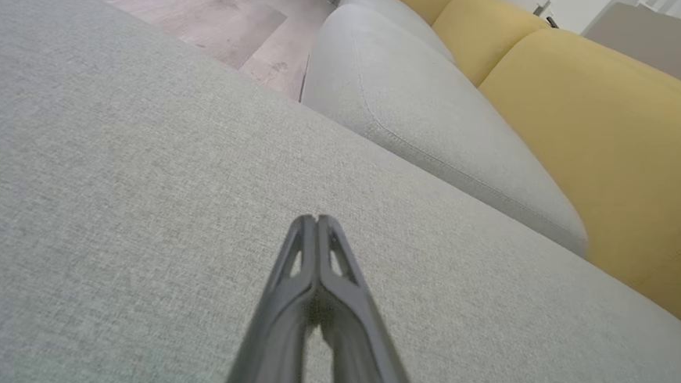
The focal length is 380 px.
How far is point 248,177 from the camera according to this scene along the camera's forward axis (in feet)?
0.776

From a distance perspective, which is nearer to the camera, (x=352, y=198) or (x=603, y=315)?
(x=352, y=198)

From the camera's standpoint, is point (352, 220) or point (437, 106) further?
point (437, 106)

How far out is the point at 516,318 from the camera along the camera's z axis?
27.6 centimetres

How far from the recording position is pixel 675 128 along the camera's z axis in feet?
2.606

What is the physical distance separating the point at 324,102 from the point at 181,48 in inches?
18.28

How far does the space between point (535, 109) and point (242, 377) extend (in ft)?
4.413

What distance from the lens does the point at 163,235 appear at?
17.1 cm

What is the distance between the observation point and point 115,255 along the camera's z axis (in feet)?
0.498

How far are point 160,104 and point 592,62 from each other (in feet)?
4.100

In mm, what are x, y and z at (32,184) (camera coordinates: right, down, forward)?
(-134, -3, 155)

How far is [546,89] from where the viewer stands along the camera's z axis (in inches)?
48.16

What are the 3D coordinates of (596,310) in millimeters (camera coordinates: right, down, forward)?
(238, 111, 365)

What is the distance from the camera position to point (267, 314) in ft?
0.235

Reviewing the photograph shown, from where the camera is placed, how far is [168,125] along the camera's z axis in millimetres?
233

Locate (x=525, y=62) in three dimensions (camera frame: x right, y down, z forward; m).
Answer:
(0.663, -0.465, 1.422)

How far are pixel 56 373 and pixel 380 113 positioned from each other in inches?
22.73

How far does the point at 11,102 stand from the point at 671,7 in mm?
2129

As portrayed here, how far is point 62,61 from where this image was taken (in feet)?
0.760

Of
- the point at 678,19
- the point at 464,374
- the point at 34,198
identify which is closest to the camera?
the point at 34,198

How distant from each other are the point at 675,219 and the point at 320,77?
30.28 inches

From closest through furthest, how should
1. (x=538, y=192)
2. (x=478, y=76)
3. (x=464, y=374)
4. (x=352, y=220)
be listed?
(x=464, y=374), (x=352, y=220), (x=538, y=192), (x=478, y=76)

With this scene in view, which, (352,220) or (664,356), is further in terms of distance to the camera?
(664,356)
